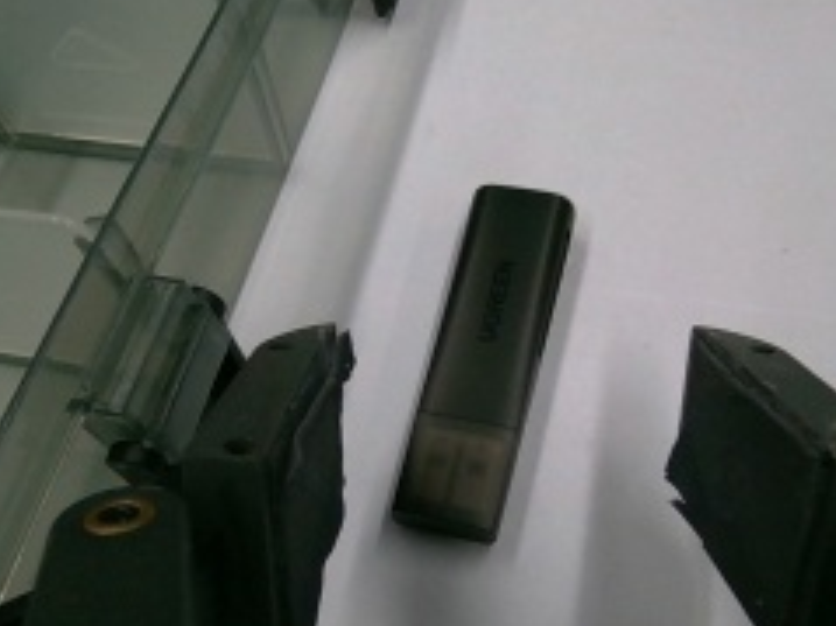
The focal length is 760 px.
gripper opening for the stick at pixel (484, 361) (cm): 1.7
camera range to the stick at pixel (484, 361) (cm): 12.1
